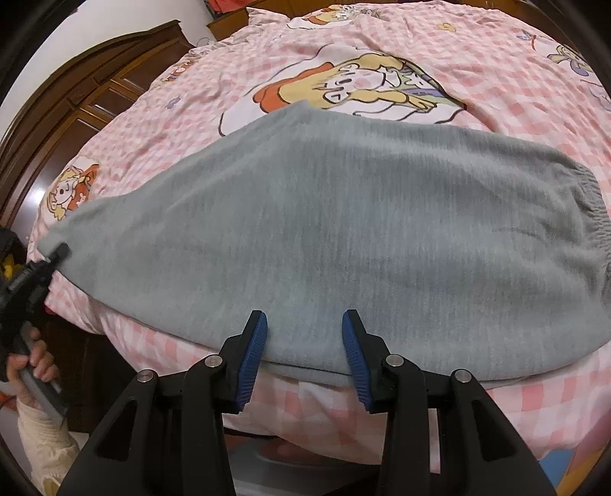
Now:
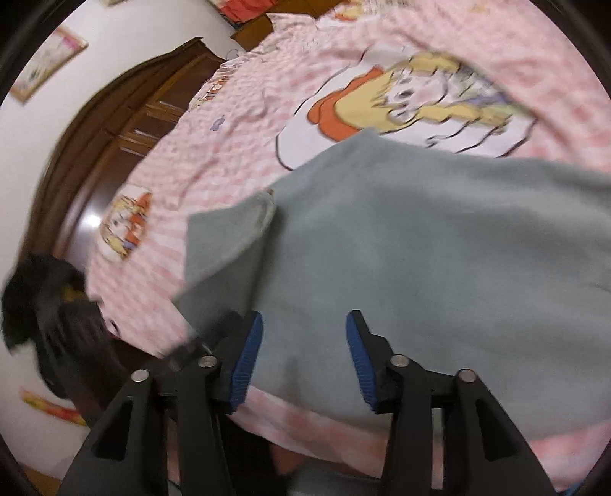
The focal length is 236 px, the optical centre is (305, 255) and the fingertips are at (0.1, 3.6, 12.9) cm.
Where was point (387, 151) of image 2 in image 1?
[310, 116]
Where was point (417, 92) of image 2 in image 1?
[355, 80]
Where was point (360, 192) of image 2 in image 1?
[280, 146]
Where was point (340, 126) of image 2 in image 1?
[279, 104]
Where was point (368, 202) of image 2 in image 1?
[285, 153]
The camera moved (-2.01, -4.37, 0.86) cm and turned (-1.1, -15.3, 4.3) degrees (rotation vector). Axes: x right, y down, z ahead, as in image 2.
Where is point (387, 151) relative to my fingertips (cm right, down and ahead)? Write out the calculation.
Same point in image 1: (310, 116)
Lens distortion: too large to triangulate
Depth ≈ 15.2 cm
Right of the camera ≈ 5.9 cm
Down from the camera ≈ -7.6 cm
Offset = (right, down, depth) - fingertips = (5.9, -7.6, 15.2) - (0.1, 3.6, 12.9) = (5.8, -11.2, 2.3) cm
Between the fingers? no
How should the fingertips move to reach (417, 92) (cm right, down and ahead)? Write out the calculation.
Same point in image 1: (355, 80)
Lens distortion: too large to triangulate
Depth ≈ 18.0 cm
Right of the camera ≈ 11.6 cm
Down from the camera ≈ -17.1 cm
Offset = (right, down, depth) - fingertips = (11.6, -17.1, 18.0) - (0.1, 3.6, 12.9) = (11.5, -20.7, 5.1) cm
Between the fingers? no
